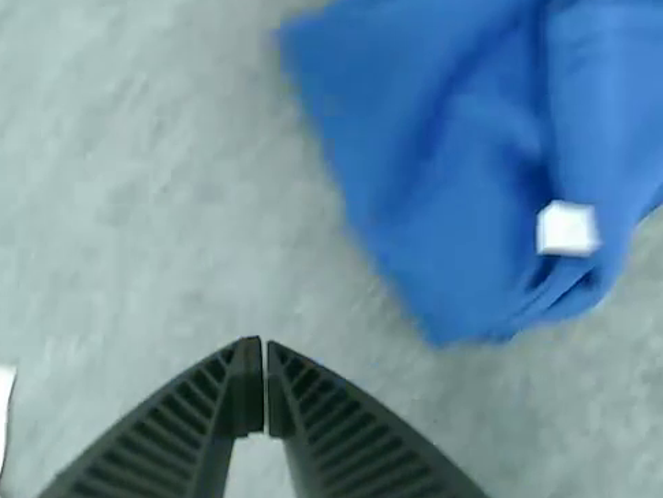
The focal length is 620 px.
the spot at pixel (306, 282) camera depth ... 0.26 meters
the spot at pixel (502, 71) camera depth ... 0.25 meters
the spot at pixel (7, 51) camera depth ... 0.27 meters
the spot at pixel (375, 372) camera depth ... 0.26 meters
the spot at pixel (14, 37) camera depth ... 0.27 meters
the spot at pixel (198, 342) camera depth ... 0.27 meters
